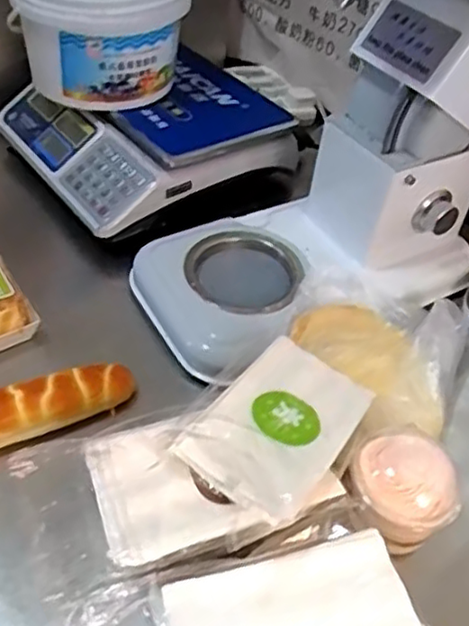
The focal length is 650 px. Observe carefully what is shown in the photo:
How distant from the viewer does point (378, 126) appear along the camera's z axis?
73.3 cm

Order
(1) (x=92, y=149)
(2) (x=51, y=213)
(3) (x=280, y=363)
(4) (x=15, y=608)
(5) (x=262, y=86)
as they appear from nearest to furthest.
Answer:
1. (4) (x=15, y=608)
2. (3) (x=280, y=363)
3. (1) (x=92, y=149)
4. (2) (x=51, y=213)
5. (5) (x=262, y=86)

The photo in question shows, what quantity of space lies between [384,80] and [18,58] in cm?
57.2

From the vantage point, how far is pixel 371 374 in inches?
27.90

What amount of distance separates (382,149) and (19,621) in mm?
552

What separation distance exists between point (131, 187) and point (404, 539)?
493 millimetres

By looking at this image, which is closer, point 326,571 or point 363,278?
point 326,571

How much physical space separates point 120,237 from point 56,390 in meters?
0.25

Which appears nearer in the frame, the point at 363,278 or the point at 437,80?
the point at 437,80

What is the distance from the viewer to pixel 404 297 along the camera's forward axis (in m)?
0.78

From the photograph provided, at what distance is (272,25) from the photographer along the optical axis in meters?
1.10

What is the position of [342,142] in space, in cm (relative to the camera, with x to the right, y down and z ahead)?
(13.1, -20.7, 77.5)

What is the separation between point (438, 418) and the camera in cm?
68.0

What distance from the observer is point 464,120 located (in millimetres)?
686

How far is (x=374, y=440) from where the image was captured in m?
0.58

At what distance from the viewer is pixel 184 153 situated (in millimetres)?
796

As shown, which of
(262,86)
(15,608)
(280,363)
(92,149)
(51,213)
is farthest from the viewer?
(262,86)

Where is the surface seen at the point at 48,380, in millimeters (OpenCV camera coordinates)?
(-178, 63, 632)

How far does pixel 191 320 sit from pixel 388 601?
1.107ft

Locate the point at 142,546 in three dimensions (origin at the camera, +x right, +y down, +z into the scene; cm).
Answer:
(-6.7, 16.7, 49.8)

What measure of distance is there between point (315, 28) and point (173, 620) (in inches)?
35.01

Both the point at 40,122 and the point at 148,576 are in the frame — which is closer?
the point at 148,576

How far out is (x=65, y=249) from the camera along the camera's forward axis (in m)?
0.89
